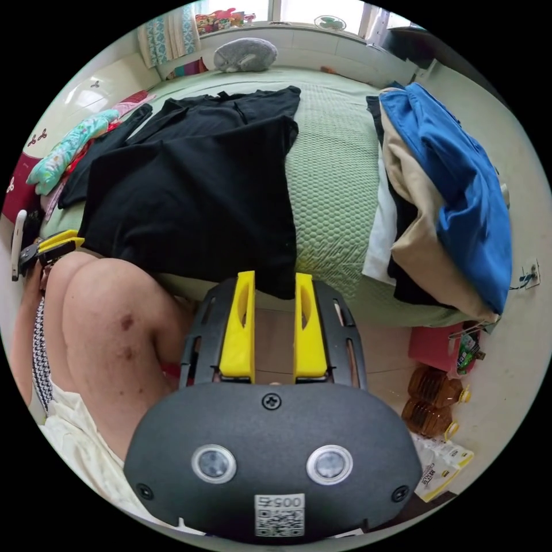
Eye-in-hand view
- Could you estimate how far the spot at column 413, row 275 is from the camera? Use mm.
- 106 millimeters
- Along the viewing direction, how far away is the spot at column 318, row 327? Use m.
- 0.078 meters
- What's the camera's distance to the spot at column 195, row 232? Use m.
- 0.171 meters
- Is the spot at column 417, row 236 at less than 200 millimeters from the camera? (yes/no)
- Yes
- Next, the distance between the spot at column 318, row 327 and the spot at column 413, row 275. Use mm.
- 100 millimeters
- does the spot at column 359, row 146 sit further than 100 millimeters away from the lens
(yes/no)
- Yes
